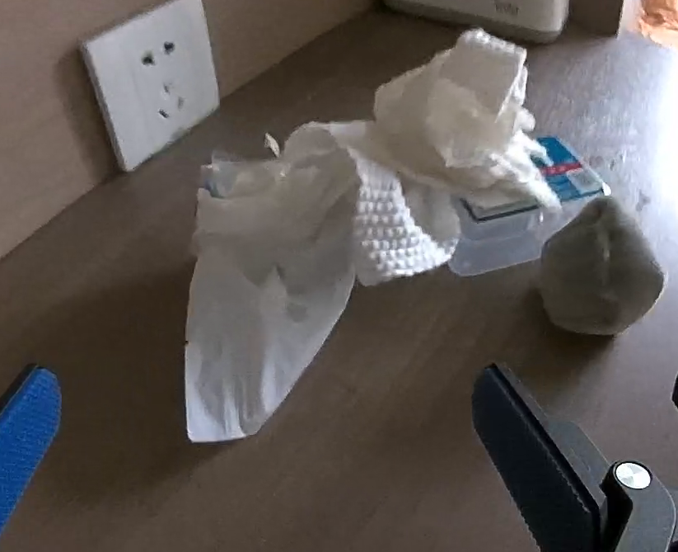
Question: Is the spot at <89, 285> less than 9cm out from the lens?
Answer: Nope

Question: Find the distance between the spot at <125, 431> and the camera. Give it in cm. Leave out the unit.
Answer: 17.3

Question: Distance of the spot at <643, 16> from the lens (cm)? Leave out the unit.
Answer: 113.1

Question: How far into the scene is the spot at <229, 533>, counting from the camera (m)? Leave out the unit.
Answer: 0.150

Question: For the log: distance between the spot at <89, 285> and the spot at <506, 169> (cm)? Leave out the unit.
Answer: 19.4

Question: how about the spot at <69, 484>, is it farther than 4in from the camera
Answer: Yep

